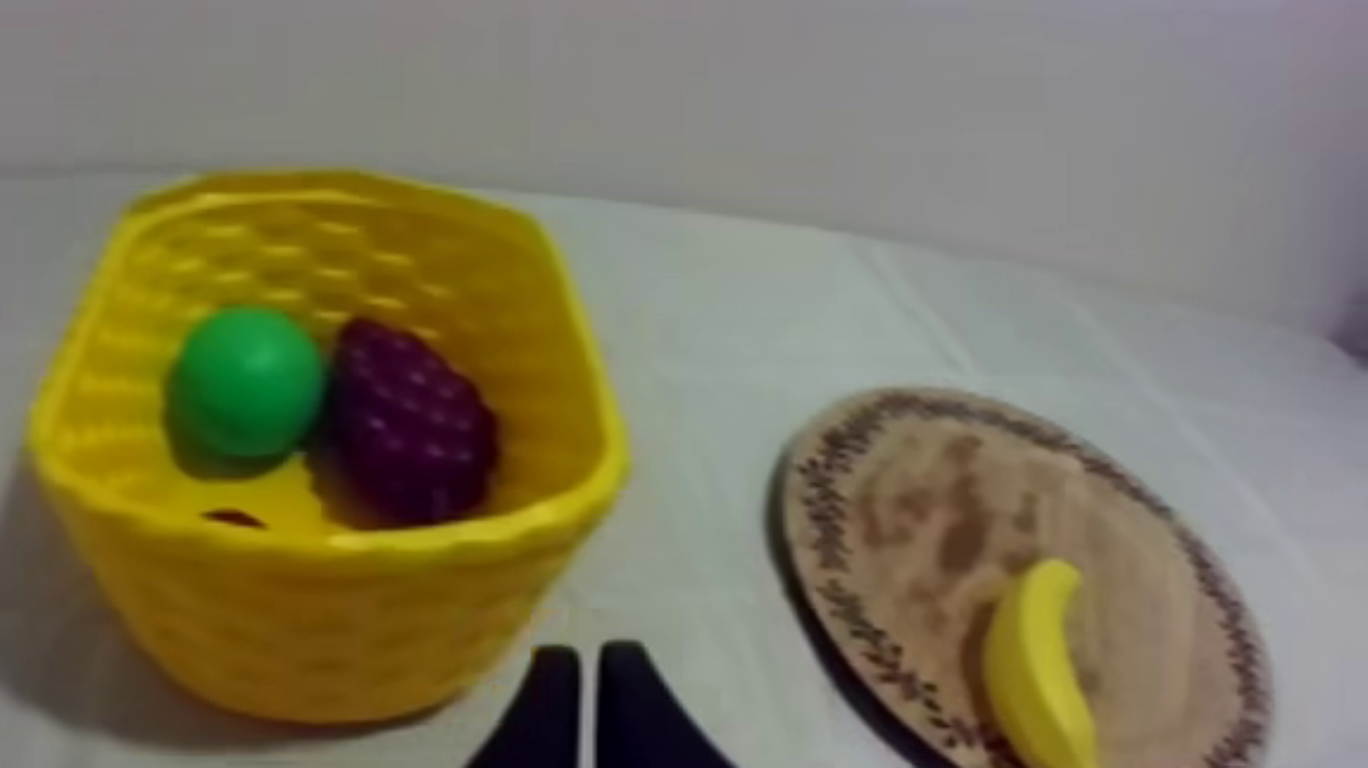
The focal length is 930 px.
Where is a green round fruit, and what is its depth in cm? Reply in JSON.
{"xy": [246, 381], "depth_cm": 35.5}
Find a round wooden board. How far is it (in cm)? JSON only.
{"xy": [945, 512], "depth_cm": 43.9}
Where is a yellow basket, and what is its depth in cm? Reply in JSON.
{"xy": [329, 605], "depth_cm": 23.6}
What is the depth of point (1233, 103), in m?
0.644
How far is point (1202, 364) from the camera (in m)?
0.641
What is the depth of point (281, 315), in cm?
40.8
